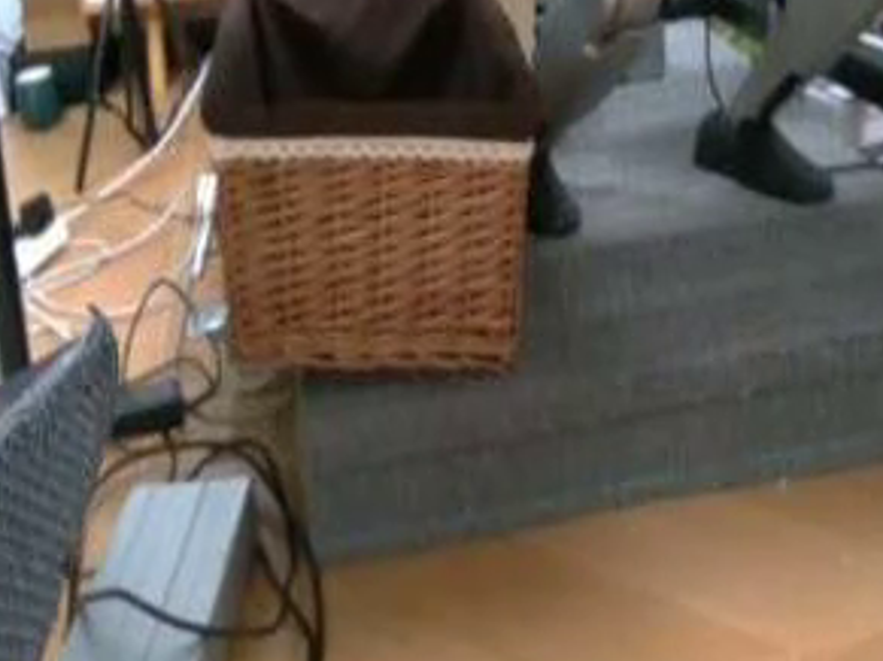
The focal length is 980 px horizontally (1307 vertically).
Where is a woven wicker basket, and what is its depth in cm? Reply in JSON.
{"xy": [374, 247], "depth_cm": 95.0}
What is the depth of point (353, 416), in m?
0.973
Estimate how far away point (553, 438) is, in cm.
97.8
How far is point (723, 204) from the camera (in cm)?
124.6
